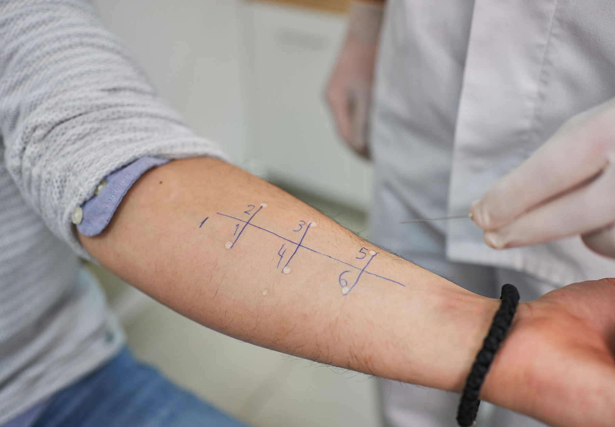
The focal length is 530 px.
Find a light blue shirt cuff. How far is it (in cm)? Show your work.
Pixel: (113, 195)
Endpoints: (79, 232), (150, 155)
Size in the image = sqrt((150 - 79)**2 + (232 - 155)**2) = 105 px
Actual size ~ 5.0 cm
Depth = focal length * actual size / size in the image = 530 * 5.0 / 105 = 25.2 cm
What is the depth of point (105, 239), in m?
0.257
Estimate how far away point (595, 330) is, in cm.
21.4
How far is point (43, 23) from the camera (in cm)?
25.0
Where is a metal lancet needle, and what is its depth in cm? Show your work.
Pixel: (437, 219)
Endpoints: (399, 222), (471, 215)
Size in the image = sqrt((471 - 399)**2 + (222 - 215)**2) = 72 px
Actual size ~ 4.3 cm
Depth = focal length * actual size / size in the image = 530 * 4.3 / 72 = 31.7 cm
